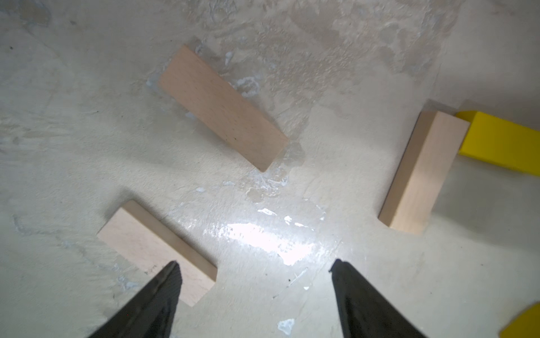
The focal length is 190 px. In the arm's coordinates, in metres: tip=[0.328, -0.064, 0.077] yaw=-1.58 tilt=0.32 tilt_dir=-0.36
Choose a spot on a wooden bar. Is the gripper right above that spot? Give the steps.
Wooden bar: at (439, 131)
Going straight down, the gripper lands at: (255, 216)
Gap right in the picture ~ 0.136 m
Gap up in the picture ~ 0.063 m
Picture right, in the arm's axes = (cos(yaw), sin(yaw)) = (cos(-1.58), sin(-1.58)) = (-0.009, -1.000)
Picture up, in the arm's axes = (-sin(yaw), cos(yaw)) = (1.000, -0.009)
Move = gap right * picture right + gap up * picture up = 0.136 * (-0.009, -1.000) + 0.063 * (1.000, -0.009) = (0.062, -0.137) m
Target = tip + move = (0.328, -0.064) + (0.062, -0.137) = (0.390, -0.201) m
Distance to move = sqrt(0.062**2 + (-0.137)**2) = 0.150 m
Lined up (within 0.02 m)? 0.150 >= 0.02, so no
